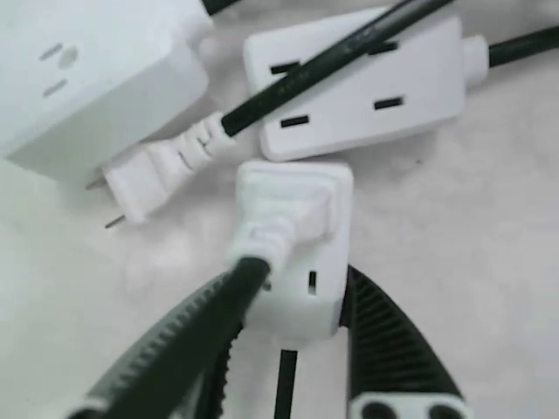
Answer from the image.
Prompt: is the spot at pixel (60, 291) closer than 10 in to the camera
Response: yes

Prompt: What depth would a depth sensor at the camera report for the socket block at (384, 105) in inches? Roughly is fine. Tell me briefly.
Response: Estimated at 4 in.

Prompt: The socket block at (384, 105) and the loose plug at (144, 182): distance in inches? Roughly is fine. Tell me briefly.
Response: It comes to 3 in.

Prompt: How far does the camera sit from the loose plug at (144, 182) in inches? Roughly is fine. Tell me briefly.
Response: Approximately 4 in.

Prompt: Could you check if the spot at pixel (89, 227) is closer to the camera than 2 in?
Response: no

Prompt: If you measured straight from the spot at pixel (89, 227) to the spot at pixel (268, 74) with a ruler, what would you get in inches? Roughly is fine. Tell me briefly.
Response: Straight line: 3 in.

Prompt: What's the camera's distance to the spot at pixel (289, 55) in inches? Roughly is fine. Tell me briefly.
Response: 4 in, roughly.

